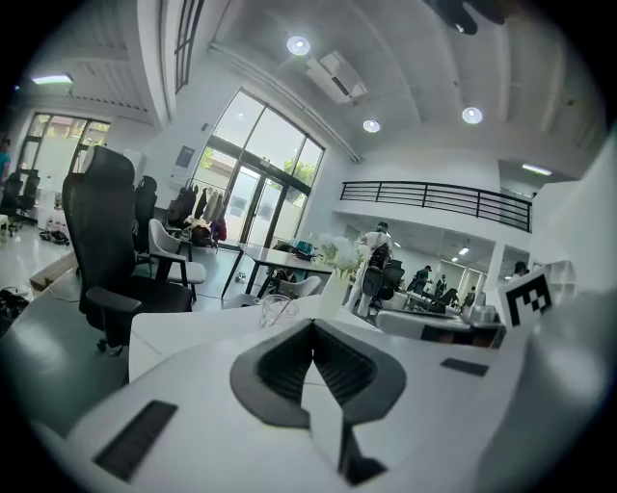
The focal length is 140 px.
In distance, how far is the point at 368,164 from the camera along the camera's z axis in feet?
15.85

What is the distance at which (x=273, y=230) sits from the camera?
447.0 cm

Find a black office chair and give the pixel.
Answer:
[107, 245]

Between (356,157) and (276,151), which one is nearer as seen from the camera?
(276,151)

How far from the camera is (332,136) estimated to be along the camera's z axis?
427.9cm

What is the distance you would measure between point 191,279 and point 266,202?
3577 mm

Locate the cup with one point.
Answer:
[275,311]

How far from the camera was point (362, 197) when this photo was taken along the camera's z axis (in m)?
4.85

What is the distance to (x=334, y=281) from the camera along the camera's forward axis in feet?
1.49

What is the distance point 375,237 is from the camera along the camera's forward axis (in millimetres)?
2185

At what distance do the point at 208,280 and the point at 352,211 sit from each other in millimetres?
4658

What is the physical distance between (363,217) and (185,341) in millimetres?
5323

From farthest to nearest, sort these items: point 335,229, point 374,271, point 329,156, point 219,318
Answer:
point 335,229, point 329,156, point 374,271, point 219,318

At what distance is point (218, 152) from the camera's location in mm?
2890

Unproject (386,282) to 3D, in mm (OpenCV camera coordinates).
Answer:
(1485, 679, 2551)

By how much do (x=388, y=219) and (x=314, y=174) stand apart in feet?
9.77

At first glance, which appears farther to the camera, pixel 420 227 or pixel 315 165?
pixel 315 165

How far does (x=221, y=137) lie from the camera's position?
2.78 metres

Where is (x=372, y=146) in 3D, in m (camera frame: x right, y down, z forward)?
(2.506, -3.932, 4.755)
